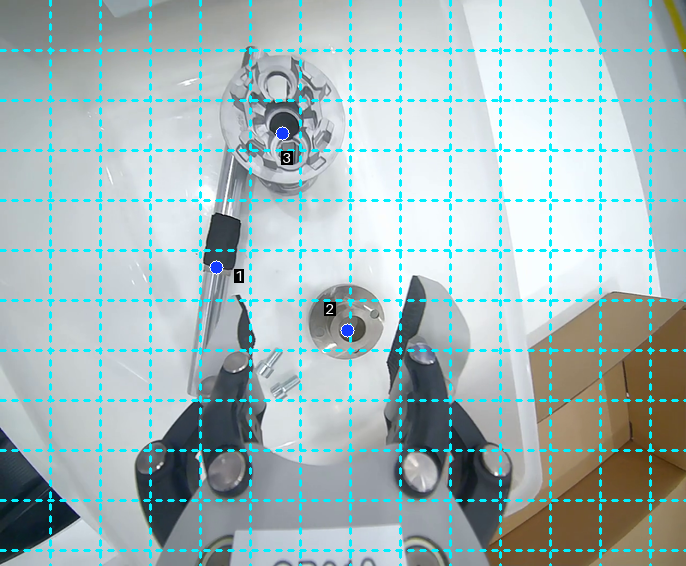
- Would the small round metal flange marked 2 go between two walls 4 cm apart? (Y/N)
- N
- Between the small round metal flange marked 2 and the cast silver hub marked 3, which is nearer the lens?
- The cast silver hub
